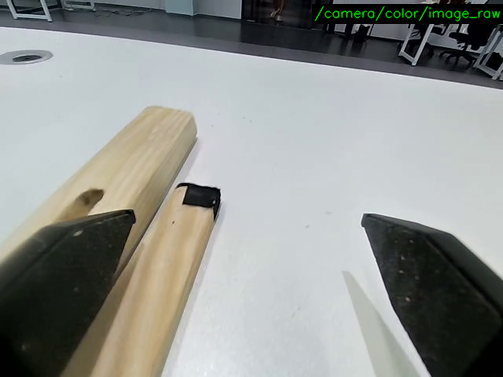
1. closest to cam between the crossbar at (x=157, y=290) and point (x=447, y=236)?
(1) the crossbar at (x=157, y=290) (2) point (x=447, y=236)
(2)
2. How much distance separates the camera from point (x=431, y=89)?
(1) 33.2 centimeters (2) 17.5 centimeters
(1)
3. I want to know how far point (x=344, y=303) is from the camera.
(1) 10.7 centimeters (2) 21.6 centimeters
(1)
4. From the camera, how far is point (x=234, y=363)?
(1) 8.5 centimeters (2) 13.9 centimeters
(1)
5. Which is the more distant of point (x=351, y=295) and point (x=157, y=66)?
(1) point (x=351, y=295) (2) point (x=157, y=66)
(2)
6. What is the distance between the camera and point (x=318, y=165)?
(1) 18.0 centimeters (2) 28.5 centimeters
(1)
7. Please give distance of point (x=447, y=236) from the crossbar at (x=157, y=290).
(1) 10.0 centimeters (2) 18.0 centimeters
(1)
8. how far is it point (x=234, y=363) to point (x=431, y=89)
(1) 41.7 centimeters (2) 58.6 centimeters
(1)
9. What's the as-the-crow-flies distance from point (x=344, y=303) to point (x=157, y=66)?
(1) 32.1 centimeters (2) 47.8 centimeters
(1)
